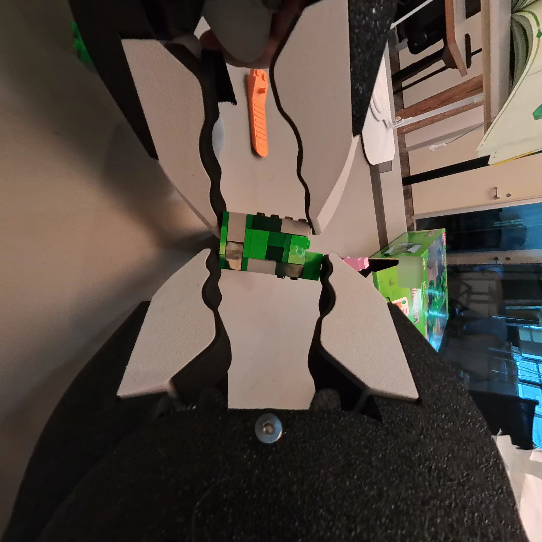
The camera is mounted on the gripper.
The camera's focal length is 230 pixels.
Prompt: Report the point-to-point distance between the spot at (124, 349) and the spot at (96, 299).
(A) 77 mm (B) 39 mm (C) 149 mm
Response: (A) 77 mm

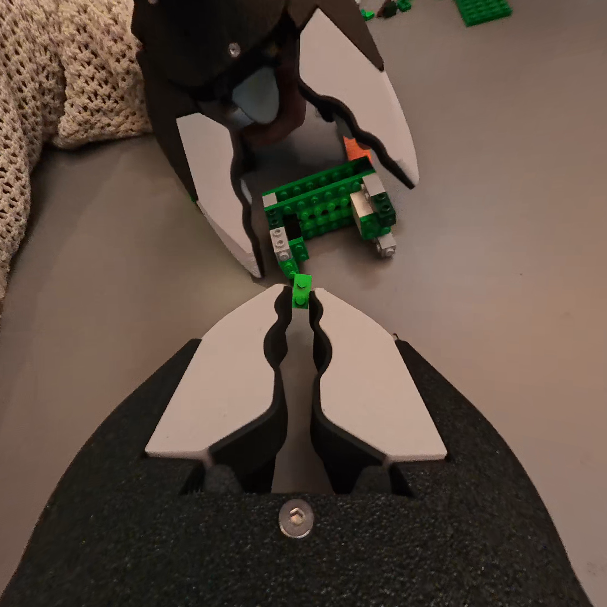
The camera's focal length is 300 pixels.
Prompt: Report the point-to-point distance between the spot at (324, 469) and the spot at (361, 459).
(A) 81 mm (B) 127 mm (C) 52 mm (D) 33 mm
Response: (A) 81 mm

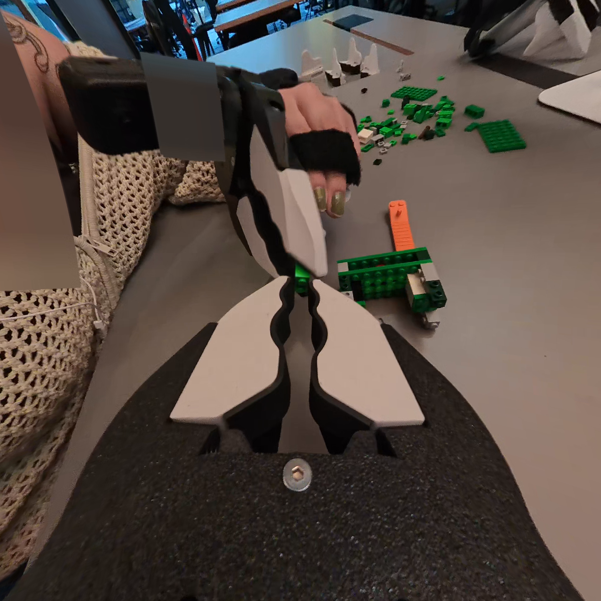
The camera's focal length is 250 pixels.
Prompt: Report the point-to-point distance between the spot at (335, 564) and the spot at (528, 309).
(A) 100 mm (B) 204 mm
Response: (B) 204 mm

